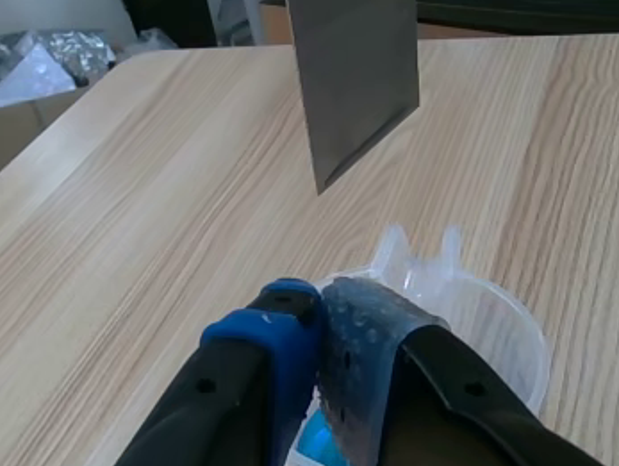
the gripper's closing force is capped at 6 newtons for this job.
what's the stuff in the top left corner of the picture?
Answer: crinkly silver and white packaging in a cardboard box
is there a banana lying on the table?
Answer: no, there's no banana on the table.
Say the depth of the point at pixel 343,22.
Answer: approximately 15.8 centimetres
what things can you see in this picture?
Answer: a wood-grain table, gripper fingers, a clear plastic container, a flat grey metal blade, a box with crinkly silver packaging
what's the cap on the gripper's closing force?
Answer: 6 newtons
Quick check: how far is the point at pixel 343,22 from the surface at 79,86?
Answer: approximately 211.1 centimetres
